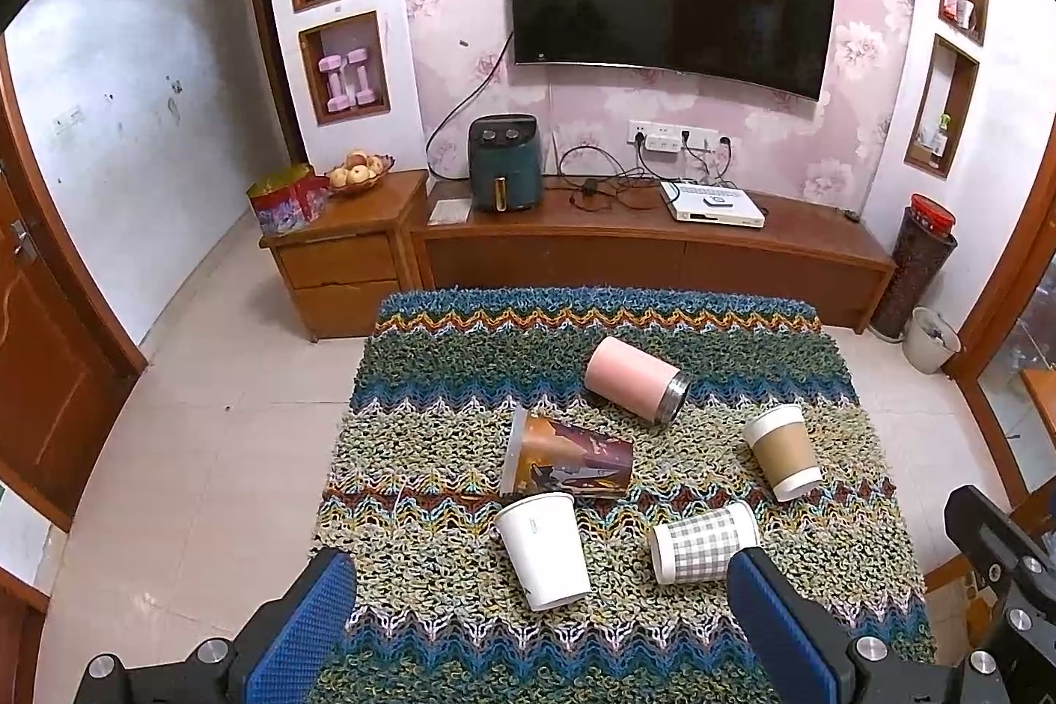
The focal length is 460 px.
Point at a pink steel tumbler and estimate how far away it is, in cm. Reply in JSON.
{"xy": [636, 378], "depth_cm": 46.7}
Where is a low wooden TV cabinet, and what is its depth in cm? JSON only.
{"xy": [648, 258], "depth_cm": 137.3}
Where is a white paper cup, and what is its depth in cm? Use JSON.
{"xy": [545, 559], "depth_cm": 35.4}
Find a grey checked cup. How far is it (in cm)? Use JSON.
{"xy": [700, 541], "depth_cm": 35.2}
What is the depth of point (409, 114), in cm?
126.2
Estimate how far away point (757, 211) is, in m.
1.319
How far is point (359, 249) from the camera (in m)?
1.256
